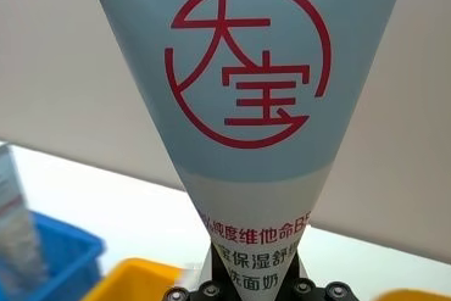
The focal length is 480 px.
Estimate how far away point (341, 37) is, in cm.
10.1
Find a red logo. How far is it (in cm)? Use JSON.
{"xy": [266, 122], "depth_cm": 10.8}
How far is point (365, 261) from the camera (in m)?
0.54
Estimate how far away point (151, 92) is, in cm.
11.0
